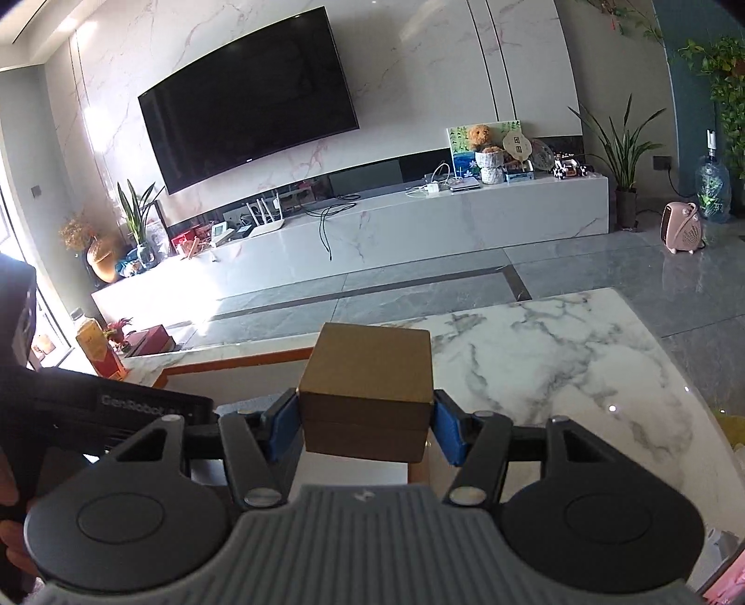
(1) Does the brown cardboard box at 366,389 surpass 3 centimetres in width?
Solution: yes
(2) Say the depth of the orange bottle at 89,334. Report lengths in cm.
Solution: 54.0 centimetres
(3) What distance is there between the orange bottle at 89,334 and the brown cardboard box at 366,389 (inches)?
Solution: 27.6 inches
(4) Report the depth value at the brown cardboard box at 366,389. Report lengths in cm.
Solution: 12.9 centimetres
